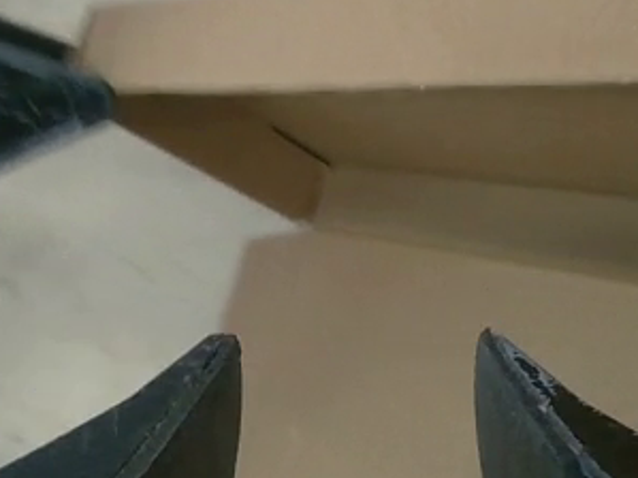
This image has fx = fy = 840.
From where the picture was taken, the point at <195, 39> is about 0.23 metres away.
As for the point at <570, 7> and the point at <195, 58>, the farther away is the point at <195, 58>.
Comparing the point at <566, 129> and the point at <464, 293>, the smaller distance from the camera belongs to the point at <566, 129>.
